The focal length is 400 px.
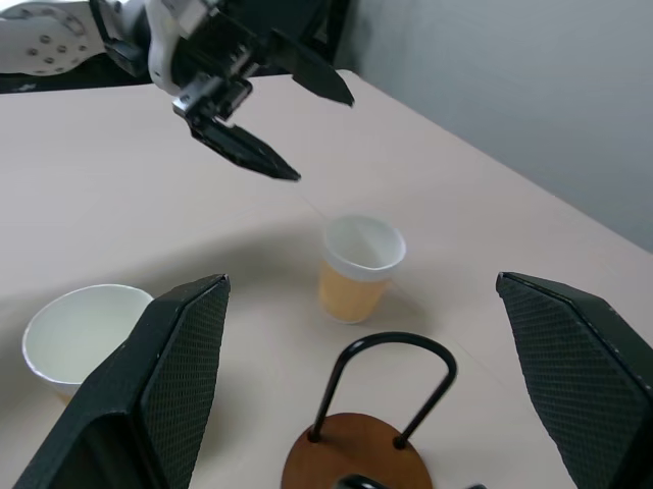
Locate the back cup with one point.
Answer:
(360,266)

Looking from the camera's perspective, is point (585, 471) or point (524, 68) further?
point (524, 68)

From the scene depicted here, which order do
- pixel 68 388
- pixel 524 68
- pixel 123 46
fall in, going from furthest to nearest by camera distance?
pixel 524 68
pixel 123 46
pixel 68 388

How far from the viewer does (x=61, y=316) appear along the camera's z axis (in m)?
0.245

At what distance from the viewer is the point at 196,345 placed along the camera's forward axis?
0.255 feet

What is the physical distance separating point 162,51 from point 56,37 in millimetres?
73

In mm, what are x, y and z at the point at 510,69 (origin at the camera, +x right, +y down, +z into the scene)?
(389, -362, 823)

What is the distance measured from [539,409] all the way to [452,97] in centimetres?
91.9

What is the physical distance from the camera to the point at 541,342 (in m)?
0.084

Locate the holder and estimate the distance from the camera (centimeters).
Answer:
(371, 448), 28.3 centimeters

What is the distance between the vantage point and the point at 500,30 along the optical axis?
2.689ft

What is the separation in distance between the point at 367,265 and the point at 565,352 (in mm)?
300

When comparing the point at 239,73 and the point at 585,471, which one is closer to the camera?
the point at 585,471

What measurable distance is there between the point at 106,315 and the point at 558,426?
0.883 ft

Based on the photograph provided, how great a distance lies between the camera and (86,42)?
10.48 inches

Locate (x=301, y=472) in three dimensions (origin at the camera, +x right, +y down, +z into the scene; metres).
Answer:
(-0.013, 0.150, 0.266)

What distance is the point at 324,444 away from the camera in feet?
0.922

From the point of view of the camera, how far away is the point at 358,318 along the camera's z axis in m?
0.374

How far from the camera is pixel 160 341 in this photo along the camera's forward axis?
67 mm
